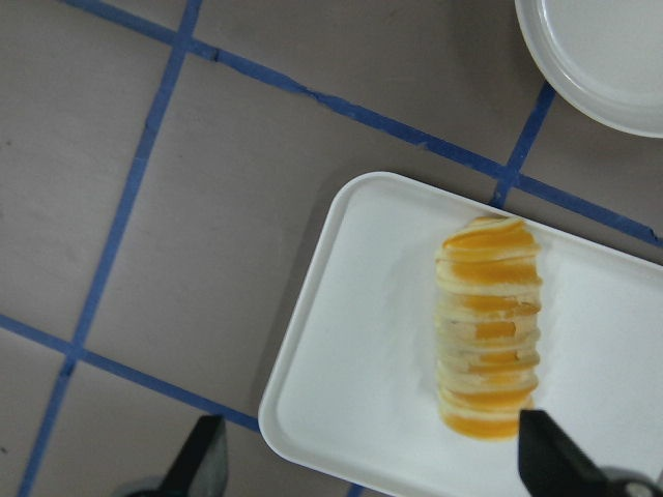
Query: Compare the point at (84, 467) with the point at (344, 197): which one is closer to the camera?
Result: point at (344, 197)
Query: Tell me the distance between the camera and the point at (507, 348). Use centimeters. Leave out the unit.
Result: 29.8
Query: Using depth, how far is the point at (459, 338) from the point at (21, 224) (centimeters)? Leave out the unit.
Result: 31.6
Query: depth from camera for the point at (411, 479)
Use centimeters. Leave out the unit.
Result: 36.0
Query: What's the distance from my viewpoint to the point at (21, 224) (centimeters)? Leave out the unit.
Result: 34.6
